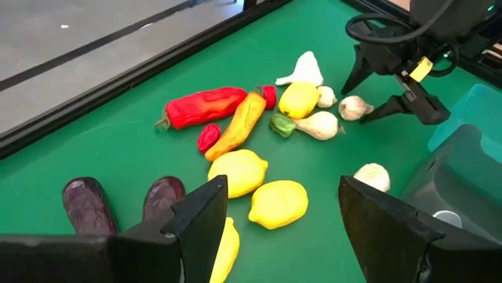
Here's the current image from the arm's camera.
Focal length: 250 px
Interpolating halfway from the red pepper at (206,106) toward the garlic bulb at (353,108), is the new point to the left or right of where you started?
Right

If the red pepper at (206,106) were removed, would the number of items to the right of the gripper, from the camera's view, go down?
No

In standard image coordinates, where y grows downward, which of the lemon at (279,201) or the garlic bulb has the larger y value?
The lemon

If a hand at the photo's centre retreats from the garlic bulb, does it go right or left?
Left

